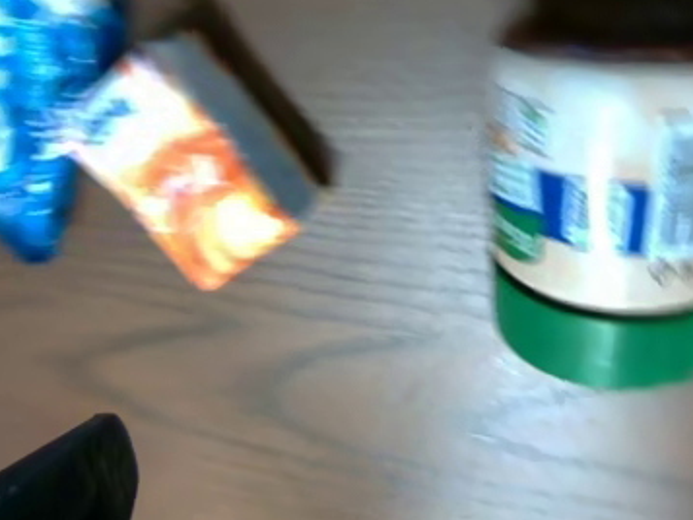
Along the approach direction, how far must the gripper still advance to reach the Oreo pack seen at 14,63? Roughly 0.138 meters.
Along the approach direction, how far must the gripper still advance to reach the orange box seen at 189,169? Roughly 0.115 meters.
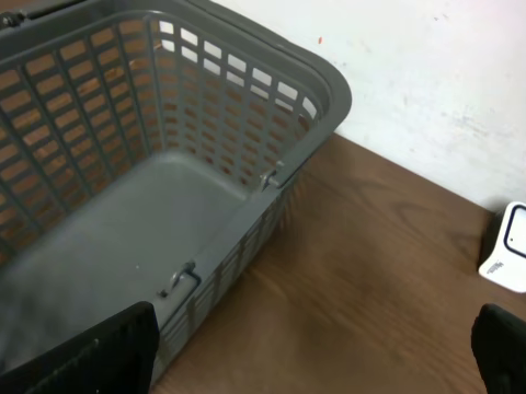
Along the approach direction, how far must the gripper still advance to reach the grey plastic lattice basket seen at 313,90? Roughly 0.318 meters.
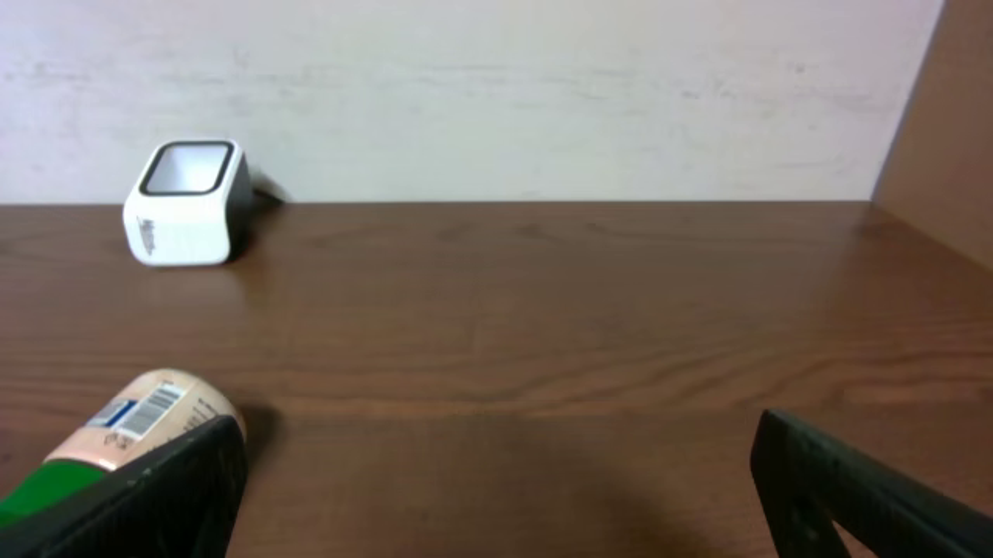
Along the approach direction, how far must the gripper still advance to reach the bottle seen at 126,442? Roughly 0.092 meters.
